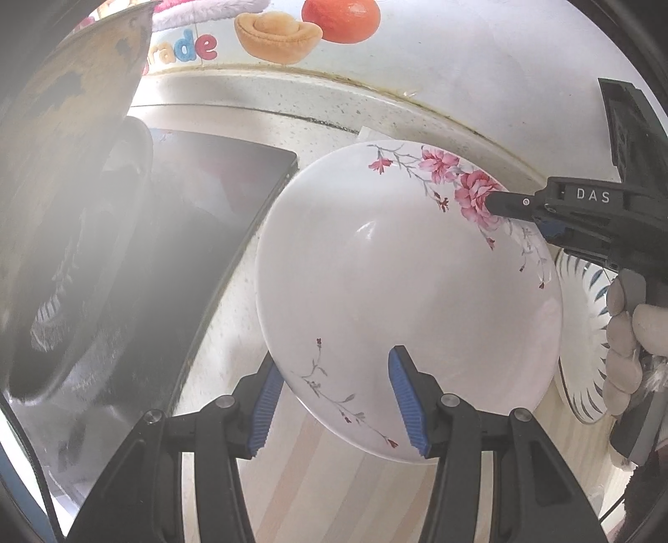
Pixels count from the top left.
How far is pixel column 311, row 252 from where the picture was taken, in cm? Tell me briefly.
Roughly 13.7 cm from the viewpoint.
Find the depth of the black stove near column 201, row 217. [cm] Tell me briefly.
15.4 cm.
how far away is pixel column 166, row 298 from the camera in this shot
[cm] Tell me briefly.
13.2 cm or so.
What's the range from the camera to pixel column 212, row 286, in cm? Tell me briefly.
Approximately 14.0 cm.
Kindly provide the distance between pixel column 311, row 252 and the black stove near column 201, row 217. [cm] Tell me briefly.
I'd say 8.6 cm.
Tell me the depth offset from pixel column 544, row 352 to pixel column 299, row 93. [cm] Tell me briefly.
by 6.4 cm
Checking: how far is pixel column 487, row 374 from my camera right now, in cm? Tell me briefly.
The camera is 12.9 cm from pixel column 487, row 374.
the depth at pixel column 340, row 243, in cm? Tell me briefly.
Around 14.4 cm.
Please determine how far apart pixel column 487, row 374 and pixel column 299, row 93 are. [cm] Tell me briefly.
They're about 26.9 cm apart.
